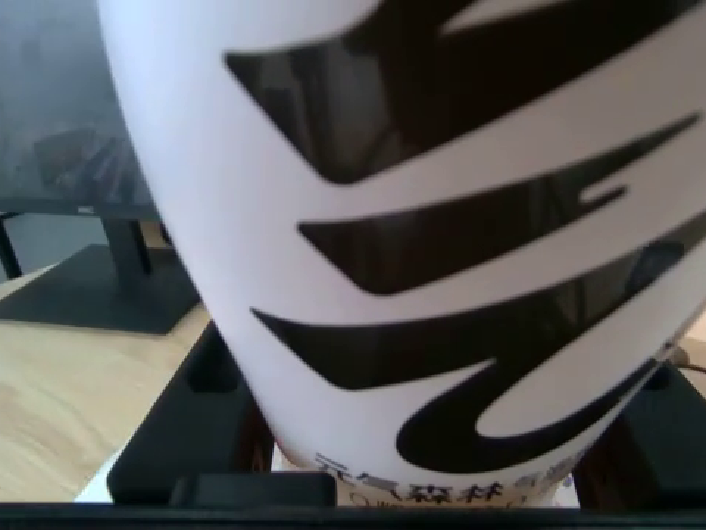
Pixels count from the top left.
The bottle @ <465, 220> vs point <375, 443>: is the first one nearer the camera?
yes
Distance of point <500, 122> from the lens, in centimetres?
4.1 centimetres
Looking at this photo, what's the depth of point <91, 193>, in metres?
0.537 metres
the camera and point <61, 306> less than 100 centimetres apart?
yes
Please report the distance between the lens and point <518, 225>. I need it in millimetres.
46 millimetres
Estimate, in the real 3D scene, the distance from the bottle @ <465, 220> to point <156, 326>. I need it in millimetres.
518 millimetres
